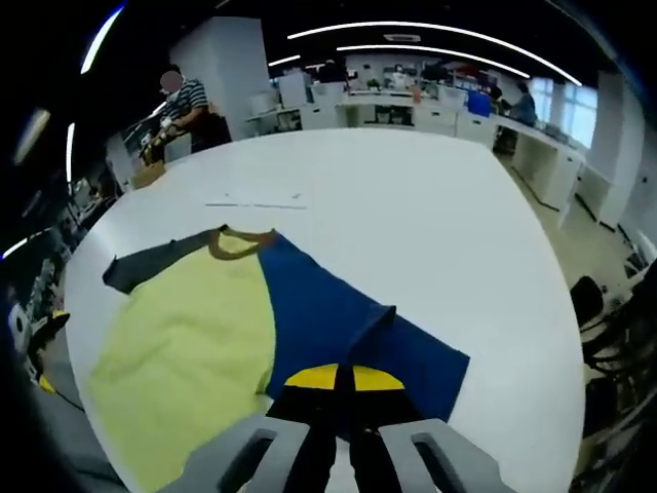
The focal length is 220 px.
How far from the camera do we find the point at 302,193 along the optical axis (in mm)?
401

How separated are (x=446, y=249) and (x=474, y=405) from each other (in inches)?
7.84

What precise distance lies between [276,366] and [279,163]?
0.525 metres

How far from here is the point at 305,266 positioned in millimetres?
264

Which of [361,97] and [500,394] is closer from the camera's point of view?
[500,394]

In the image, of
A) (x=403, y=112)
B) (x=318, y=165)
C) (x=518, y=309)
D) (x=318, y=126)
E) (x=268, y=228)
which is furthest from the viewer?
(x=403, y=112)

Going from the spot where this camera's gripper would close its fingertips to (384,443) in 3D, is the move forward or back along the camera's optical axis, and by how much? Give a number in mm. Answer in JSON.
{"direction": "back", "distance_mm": 80}

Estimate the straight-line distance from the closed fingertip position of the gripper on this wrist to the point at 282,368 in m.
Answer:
0.090

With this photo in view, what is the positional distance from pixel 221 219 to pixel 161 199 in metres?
0.463

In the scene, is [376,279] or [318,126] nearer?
[376,279]

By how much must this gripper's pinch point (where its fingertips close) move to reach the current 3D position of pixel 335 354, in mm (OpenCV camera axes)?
(-15, 28, 58)

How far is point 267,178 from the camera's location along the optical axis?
0.480 m

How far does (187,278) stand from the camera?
10.18 inches

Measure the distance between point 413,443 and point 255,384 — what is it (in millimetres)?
160

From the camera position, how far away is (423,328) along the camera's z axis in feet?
0.648

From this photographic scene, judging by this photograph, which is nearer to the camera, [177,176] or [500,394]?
[500,394]

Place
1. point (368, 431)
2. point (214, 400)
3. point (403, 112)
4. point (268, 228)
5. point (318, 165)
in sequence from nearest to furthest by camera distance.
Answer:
point (368, 431) < point (214, 400) < point (268, 228) < point (318, 165) < point (403, 112)

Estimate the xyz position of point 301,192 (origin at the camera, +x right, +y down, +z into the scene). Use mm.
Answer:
(-73, -136, 403)

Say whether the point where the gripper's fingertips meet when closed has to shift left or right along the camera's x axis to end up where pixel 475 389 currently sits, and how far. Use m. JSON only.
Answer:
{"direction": "right", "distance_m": 0.111}

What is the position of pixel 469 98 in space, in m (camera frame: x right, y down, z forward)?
(1.219, -1.540, 1.317)

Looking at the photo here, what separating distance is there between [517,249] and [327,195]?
13.35 inches

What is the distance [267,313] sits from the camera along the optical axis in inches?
8.59

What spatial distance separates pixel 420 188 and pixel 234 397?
426mm

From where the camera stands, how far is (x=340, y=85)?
1.655 metres

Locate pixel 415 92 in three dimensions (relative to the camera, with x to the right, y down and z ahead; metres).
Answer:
(0.720, -1.609, 1.505)

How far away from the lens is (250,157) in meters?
0.639

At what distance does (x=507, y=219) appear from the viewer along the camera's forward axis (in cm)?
30.3
